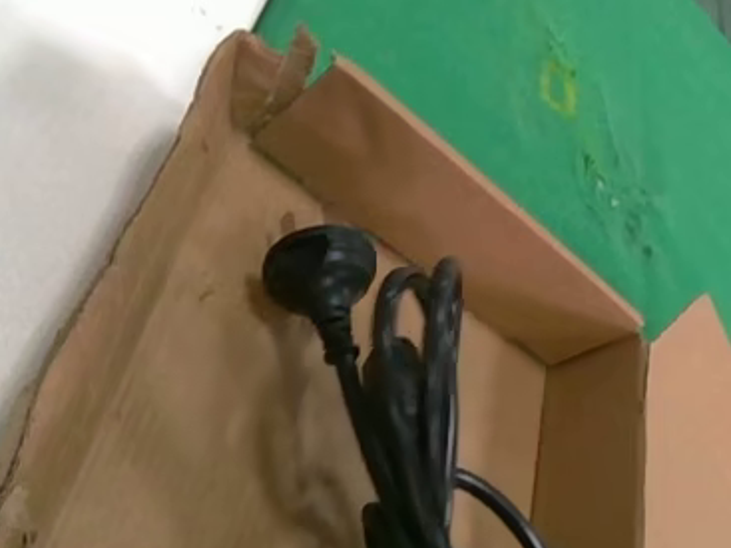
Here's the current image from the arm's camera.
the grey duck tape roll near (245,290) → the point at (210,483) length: can't see any grey duck tape roll
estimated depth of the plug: 0.232m
